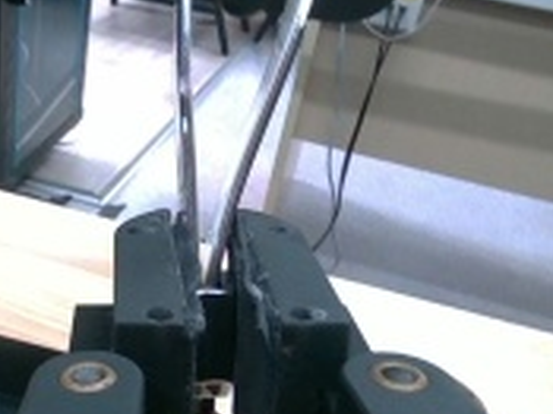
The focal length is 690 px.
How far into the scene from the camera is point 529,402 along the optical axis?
0.338 m

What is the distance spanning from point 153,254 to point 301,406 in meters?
0.029

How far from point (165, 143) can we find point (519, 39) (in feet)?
3.742

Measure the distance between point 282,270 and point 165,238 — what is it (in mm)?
19

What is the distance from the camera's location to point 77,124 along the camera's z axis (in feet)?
6.809

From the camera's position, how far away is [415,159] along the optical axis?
4.610 ft

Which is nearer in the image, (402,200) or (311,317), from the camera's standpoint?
(311,317)

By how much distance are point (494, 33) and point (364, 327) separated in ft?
3.422

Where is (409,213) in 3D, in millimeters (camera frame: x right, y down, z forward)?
(368, 20, 2075)

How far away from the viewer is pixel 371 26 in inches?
51.23

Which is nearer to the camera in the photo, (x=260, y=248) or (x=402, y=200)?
(x=260, y=248)

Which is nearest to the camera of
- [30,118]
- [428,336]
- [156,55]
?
[428,336]

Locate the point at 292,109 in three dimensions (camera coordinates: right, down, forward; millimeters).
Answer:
(26, -198, 1434)

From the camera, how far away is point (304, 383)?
0.263 ft

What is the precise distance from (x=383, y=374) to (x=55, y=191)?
171.4 cm

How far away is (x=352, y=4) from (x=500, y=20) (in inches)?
47.81

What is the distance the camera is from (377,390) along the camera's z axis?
2.86 inches

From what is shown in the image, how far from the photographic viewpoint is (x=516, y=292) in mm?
1807

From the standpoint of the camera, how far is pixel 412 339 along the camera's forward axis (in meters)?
0.358

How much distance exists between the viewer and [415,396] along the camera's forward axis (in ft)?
0.238

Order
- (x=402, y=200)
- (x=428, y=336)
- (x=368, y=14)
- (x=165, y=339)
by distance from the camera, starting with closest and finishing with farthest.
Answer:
1. (x=165, y=339)
2. (x=368, y=14)
3. (x=428, y=336)
4. (x=402, y=200)

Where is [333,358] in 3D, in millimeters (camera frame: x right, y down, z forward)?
(6, 17, 80)

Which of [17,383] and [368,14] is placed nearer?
[368,14]
